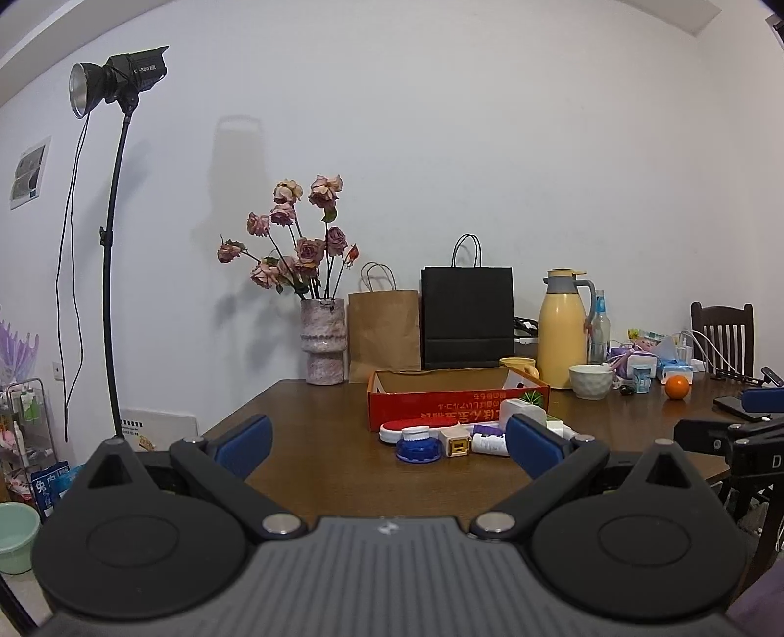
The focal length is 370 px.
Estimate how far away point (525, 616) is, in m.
0.04
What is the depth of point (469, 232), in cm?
108.2
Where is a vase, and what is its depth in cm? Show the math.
Position in the image: (325, 343)
Edges: (302, 342), (347, 341)
Size in pixels = sqrt((347 - 302)^2 + (342 - 341)^2) = 45 px
Actual size ≈ 12.6 cm
Depth = focal length * actual size / size in pixels = 370 * 12.6 / 45 = 103.6 cm
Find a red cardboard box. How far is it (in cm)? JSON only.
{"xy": [466, 394], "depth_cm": 61.0}
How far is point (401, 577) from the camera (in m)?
0.05
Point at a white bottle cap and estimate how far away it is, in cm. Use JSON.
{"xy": [420, 432], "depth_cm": 51.3}
